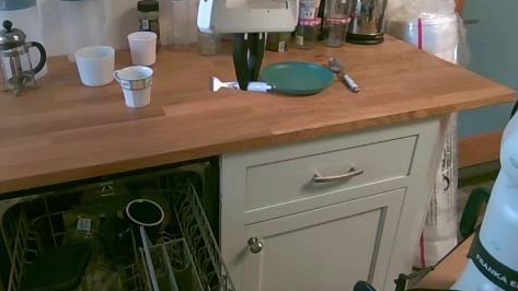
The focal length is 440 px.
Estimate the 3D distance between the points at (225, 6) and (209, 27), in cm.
4.3
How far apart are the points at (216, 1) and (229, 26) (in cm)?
4.7
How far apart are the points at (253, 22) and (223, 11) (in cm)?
6.5
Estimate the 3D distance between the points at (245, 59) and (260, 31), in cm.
5.3
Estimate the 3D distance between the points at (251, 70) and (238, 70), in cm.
2.3
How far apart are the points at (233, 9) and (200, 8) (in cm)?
5.2
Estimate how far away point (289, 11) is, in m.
0.76
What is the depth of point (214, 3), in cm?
66.4
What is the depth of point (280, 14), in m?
0.75
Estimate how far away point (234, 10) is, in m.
0.69
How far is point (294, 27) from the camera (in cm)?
77.8
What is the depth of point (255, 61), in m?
0.75
